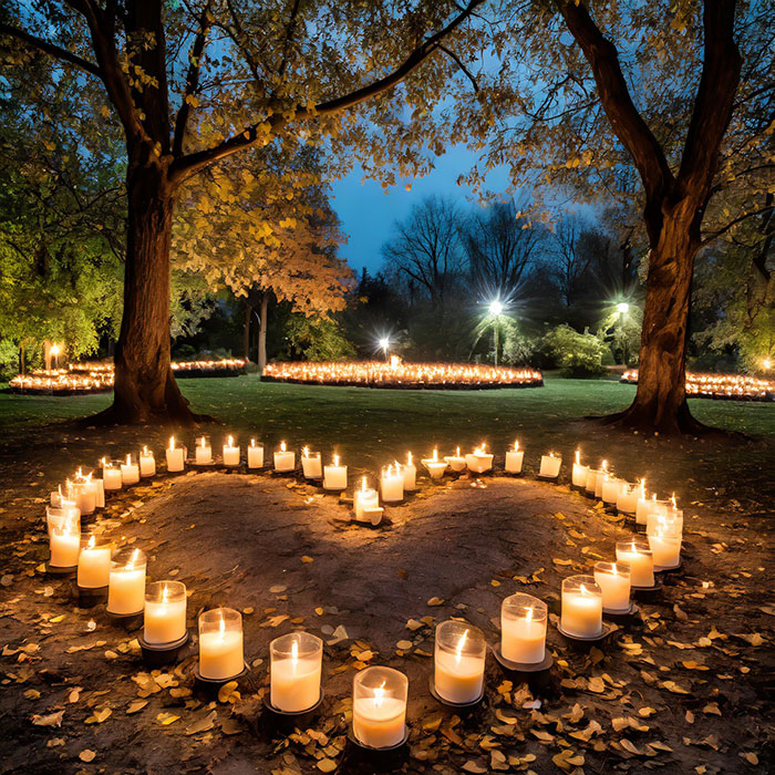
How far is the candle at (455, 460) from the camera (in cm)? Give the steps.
Opposite edges: (455, 449), (465, 468)
Actual size ≈ 23.9 cm
Size in the image = √((465 - 455)² + (468 - 449)²) = 21 px
Focal length ≈ 510 px
Depth = focal length · actual size / size in the image = 510 · 23.9 / 21 = 580.4 cm
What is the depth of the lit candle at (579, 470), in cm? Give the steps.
Opposite edges: (579, 449), (573, 486)
Actual size ≈ 40.2 cm
Size in the image = √((579 - 573)² + (486 - 449)²) = 37 px
Depth = focal length · actual size / size in the image = 510 · 40.2 / 37 = 554.1 cm
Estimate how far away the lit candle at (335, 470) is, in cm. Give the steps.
Opposite edges: (336, 454), (334, 491)
Actual size ≈ 36.4 cm
Size in the image = √((336 - 334)² + (491 - 454)²) = 37 px
Depth = focal length · actual size / size in the image = 510 · 36.4 / 37 = 501.7 cm
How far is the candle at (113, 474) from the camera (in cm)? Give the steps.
Opposite edges: (105, 458), (108, 491)
Actual size ≈ 33.2 cm
Size in the image = √((108 - 105)² + (491 - 458)²) = 33 px
Depth = focal length · actual size / size in the image = 510 · 33.2 / 33 = 513.1 cm
